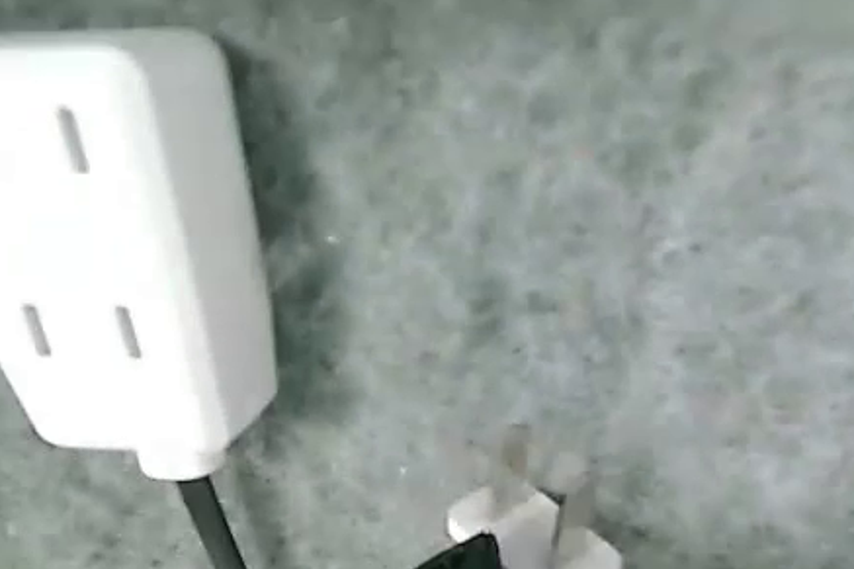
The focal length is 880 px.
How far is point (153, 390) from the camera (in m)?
0.115
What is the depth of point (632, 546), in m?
0.145
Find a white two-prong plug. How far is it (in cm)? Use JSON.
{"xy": [532, 542], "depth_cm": 13.9}
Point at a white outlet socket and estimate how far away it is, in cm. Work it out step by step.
Location: (100, 241)
Edges: (62, 33), (143, 467)
Span in pixels = sqrt((143 - 62)^2 + (467 - 33)^2) = 441 px
Physical span ≈ 5.6 cm
Depth = focal length * physical span / span in pixels = 880 * 5.6 / 441 = 11.2 cm
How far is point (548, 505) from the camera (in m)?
0.142
